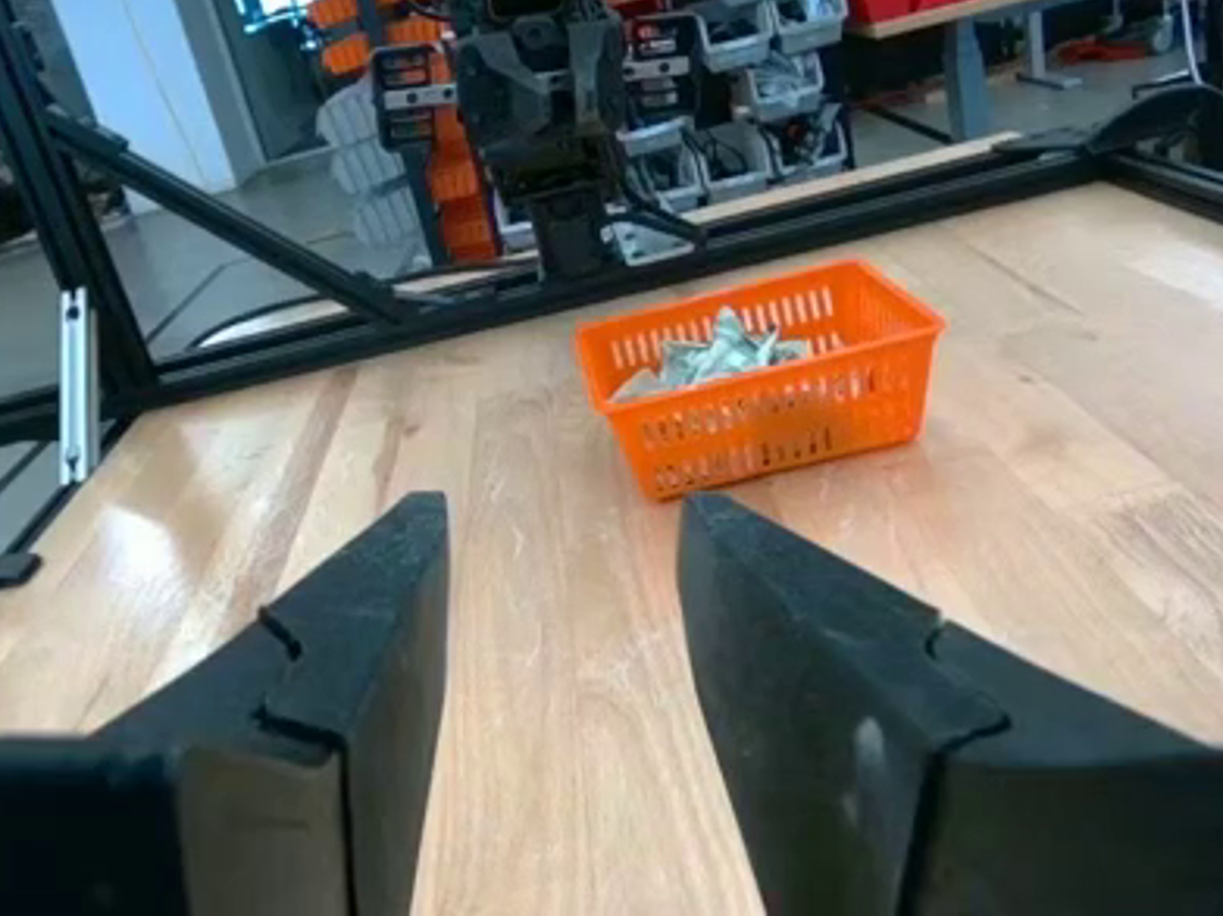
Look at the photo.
The bin has a width of one hundred forty-three millimetres.
The range from the camera to the bin is four hundred twenty-eight millimetres.
